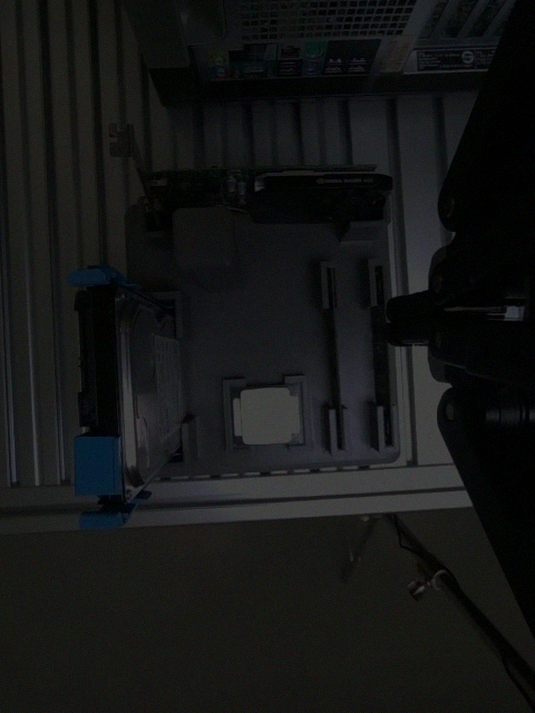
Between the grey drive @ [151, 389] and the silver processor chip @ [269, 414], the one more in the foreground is the grey drive.
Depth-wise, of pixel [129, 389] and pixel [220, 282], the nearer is pixel [129, 389].
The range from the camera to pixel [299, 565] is 47.2 inches.
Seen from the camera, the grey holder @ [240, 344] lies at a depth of 13.5 inches.
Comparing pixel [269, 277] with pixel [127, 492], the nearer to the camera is pixel [127, 492].
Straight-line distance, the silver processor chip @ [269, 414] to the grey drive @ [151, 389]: 4.7 inches.
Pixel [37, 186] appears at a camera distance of 13.8 inches.
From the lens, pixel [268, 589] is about 47.3 inches away.
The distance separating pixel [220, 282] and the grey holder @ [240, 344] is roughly 2.4 inches.
